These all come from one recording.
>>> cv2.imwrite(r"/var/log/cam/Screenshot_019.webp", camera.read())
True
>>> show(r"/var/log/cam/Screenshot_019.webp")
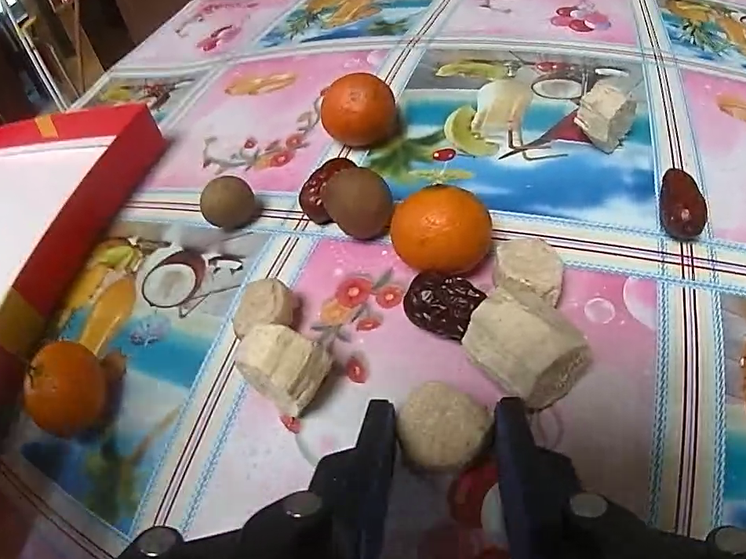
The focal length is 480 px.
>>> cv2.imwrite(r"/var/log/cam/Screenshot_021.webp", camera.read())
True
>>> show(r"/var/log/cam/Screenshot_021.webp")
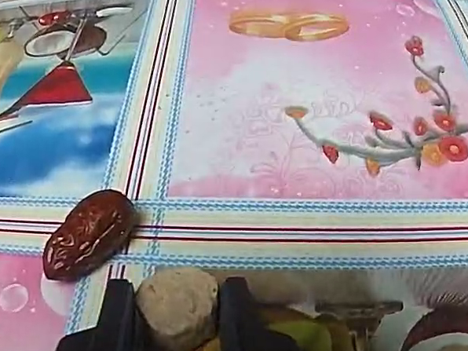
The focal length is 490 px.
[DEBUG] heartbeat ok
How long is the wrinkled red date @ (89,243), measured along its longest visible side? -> 3.4 cm
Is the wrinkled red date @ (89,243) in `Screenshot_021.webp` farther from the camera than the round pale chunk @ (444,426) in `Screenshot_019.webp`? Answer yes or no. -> yes
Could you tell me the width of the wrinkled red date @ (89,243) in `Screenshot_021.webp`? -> 1.8 cm
